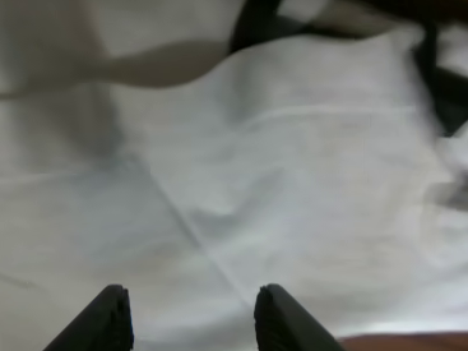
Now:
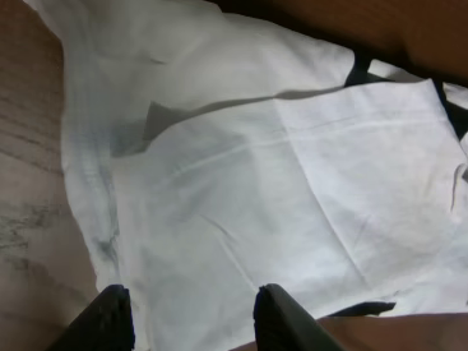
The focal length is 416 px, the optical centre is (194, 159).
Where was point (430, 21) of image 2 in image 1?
out of view
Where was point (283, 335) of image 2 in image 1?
on the gripper
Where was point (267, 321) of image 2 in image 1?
on the gripper
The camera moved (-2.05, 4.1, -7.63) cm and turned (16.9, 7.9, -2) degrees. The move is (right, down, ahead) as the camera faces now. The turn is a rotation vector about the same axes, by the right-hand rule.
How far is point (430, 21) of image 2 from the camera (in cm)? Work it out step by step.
Match in image 1: out of view, so can't triangulate
Estimated depth ≈ 22.9 cm
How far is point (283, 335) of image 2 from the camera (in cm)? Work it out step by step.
Match in image 1: it moves with the camera, so can't triangulate
Estimated depth ≈ 7.0 cm
